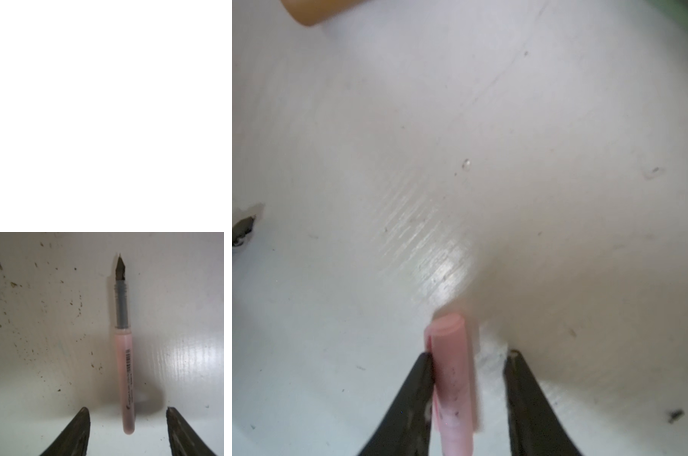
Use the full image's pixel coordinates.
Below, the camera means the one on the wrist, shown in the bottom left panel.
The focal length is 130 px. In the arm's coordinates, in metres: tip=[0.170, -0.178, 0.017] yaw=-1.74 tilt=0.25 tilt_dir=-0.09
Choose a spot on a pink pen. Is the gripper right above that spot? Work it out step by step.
Pink pen: at (125, 368)
Going straight down, the gripper lands at: (128, 407)
Error right in the picture ≈ -0.001 m
Error up in the picture ≈ 0.032 m
Picture right, in the arm's axes = (cos(yaw), sin(yaw)) = (cos(-1.74), sin(-1.74)) = (-0.168, -0.986)
Picture up, in the arm's axes = (-sin(yaw), cos(yaw)) = (0.986, -0.168)
Move = error right × picture right + error up × picture up = -0.001 × (-0.168, -0.986) + 0.032 × (0.986, -0.168) = (0.032, -0.004) m
Goal = tip + move = (0.170, -0.178) + (0.032, -0.004) = (0.202, -0.182) m
Distance to move = √(0.032² + (-0.004)²) = 0.032 m
Lined up (within 0.02 m)? 0.032 ≥ 0.02, so no
